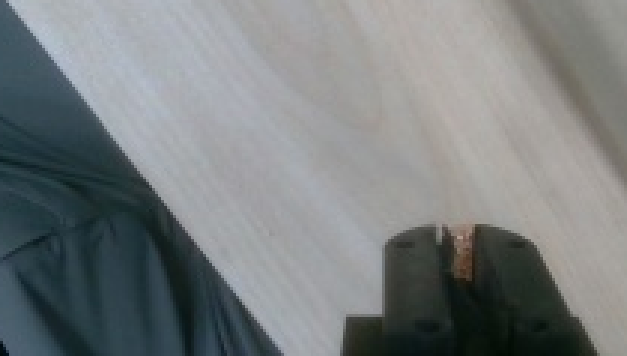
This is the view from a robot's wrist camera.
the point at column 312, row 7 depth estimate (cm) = 16.5
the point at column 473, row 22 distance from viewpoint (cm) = 15.5
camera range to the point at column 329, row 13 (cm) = 16.4
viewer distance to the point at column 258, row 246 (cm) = 18.4
